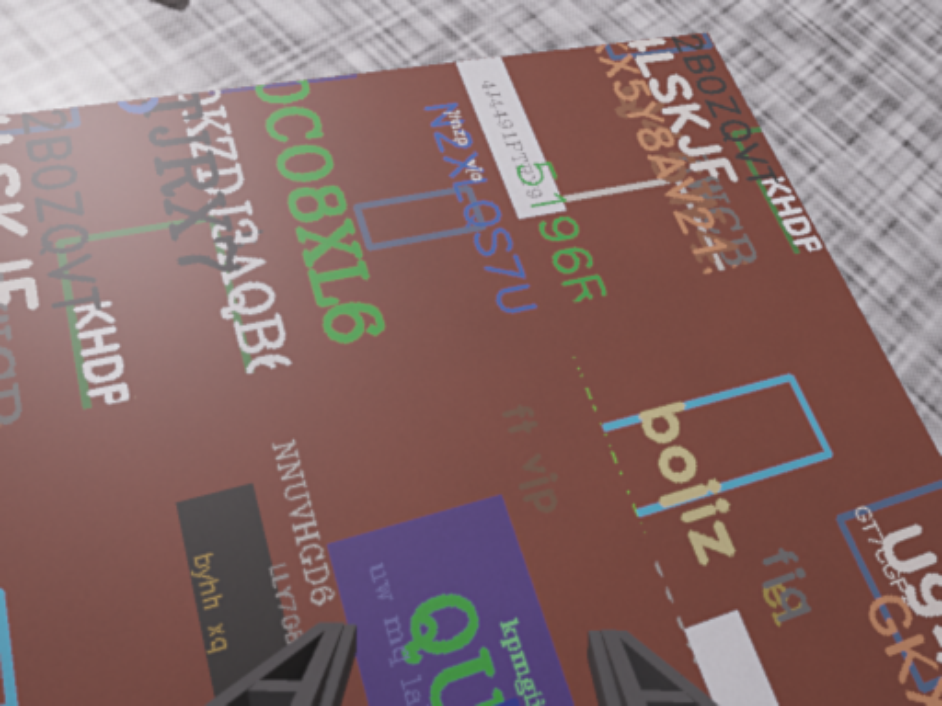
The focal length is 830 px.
### Report fingertip-to-spot at (x=769, y=22) range. Answer in meters.
About 0.210 m

### Does the end effector need a leftward or rightward shift to align with the spot at (x=867, y=440)?
Right

### What is the forward (approach-axis) distance from the jaw tips to the book? Answer in meters.
About 0.038 m

### Gripper pointing at the spot at (x=293, y=148) with under 0.03 m of offset from its axis?
No

### Estimate the left/right move needed to align the gripper with the book. Answer in meters.
Left by 0.005 m

